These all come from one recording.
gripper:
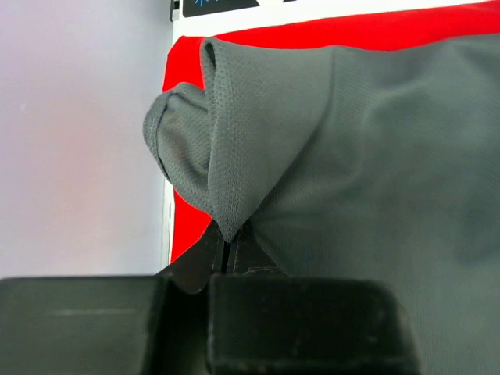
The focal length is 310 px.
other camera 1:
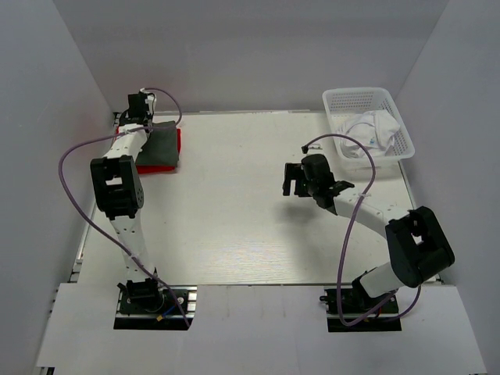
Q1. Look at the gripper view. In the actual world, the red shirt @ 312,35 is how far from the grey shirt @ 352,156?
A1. ~9.4 centimetres

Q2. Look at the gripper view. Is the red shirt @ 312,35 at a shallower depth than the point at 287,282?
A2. nope

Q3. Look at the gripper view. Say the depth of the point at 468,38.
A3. Close to 15.6 centimetres.

